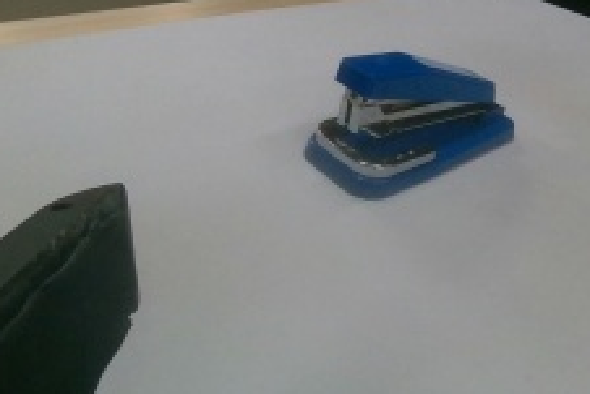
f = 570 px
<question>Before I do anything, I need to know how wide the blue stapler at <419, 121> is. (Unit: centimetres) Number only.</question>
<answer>7.0</answer>
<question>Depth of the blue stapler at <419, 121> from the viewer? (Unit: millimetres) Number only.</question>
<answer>306</answer>
